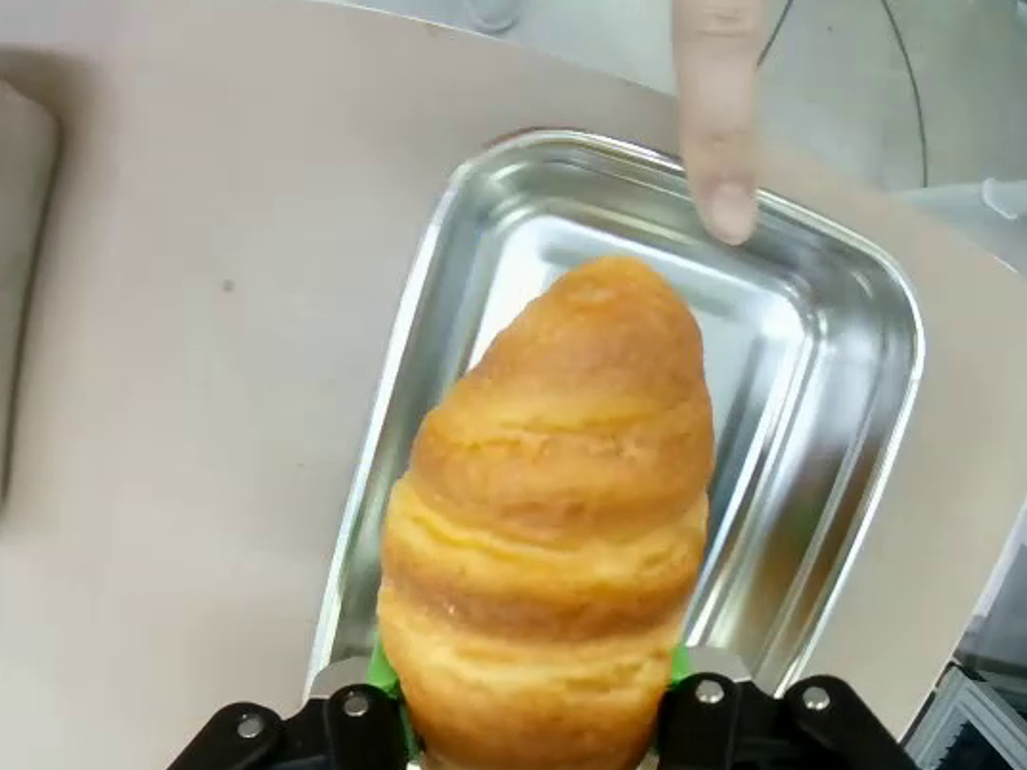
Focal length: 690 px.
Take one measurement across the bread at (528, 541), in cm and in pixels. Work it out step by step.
Physical size ≈ 5.2 cm
Edges: (390, 505), (692, 584)
Size in the image = sqrt((692 - 390)^2 + (584 - 505)^2) = 312 px
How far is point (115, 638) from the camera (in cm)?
23.6
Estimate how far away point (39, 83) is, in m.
0.190
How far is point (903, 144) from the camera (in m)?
1.003
